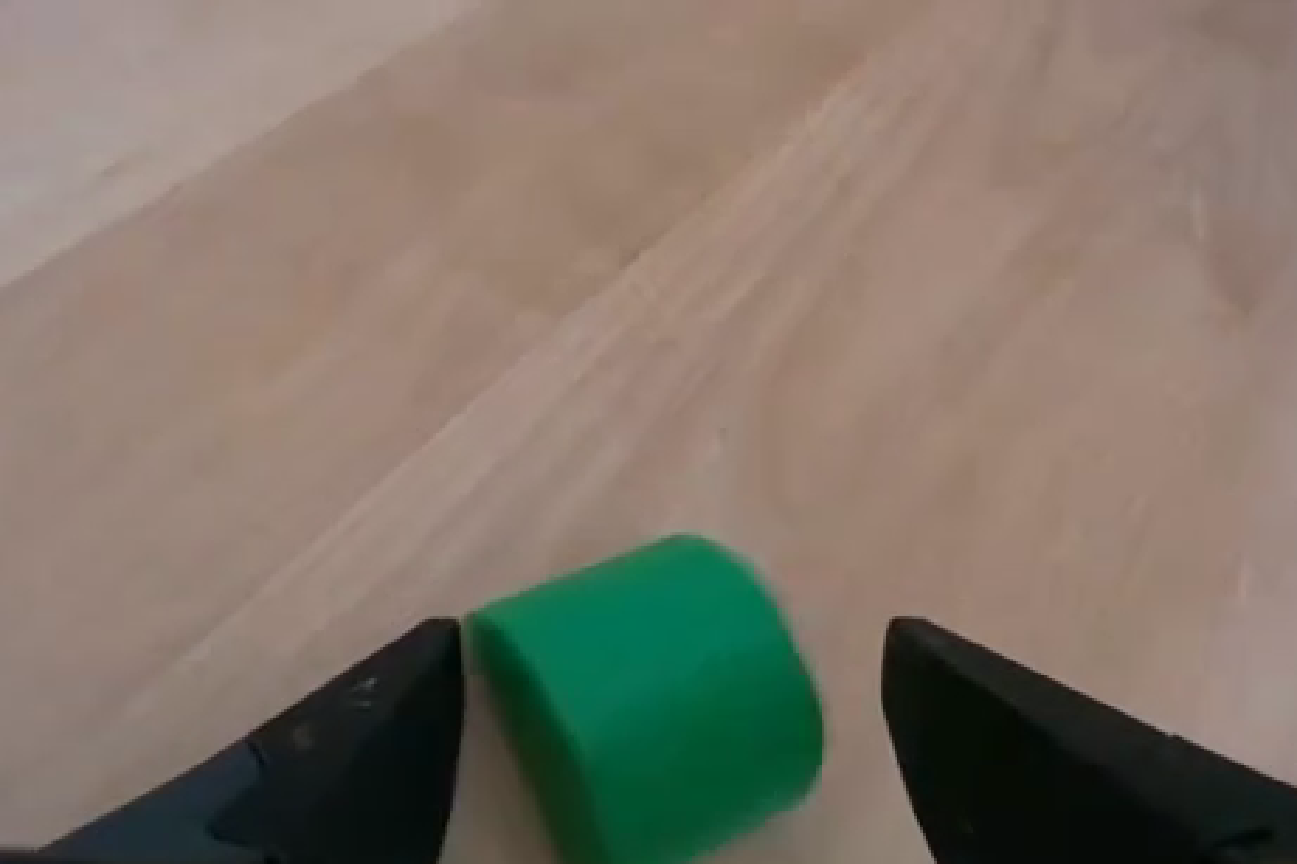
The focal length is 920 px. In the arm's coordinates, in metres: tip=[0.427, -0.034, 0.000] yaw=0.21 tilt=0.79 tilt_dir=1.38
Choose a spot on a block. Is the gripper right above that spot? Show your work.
Block: pixel (654, 713)
Spot straight below the gripper: (665, 674)
Error right in the image ≈ -0.008 m
Error up in the image ≈ -0.007 m
Image right, in the arm's axes = (cos(yaw), sin(yaw)) = (cos(0.21), sin(0.21)) = (0.978, 0.208)
Image up, in the arm's axes = (-sin(yaw), cos(yaw)) = (-0.208, 0.978)
Move = error right × image right + error up × image up = -0.008 × (0.978, 0.208) + (-0.007) × (-0.208, 0.978) = (-0.006, -0.009) m
New position = tip + move = (0.427, -0.034) + (-0.006, -0.009) = (0.421, -0.043) m
Length of the move = √((-0.006)² + (-0.009)²) = 0.011 m
Lined up (within 0.02 m)? 0.011 < 0.02, so yes
